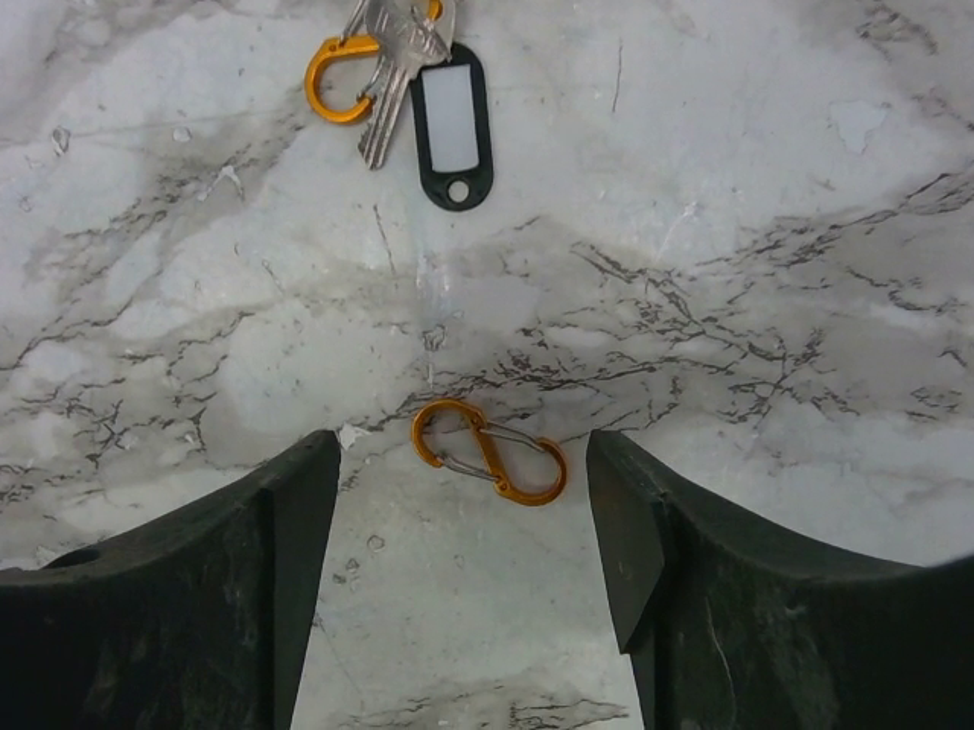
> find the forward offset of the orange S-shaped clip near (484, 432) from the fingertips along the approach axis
2.4 cm or so.
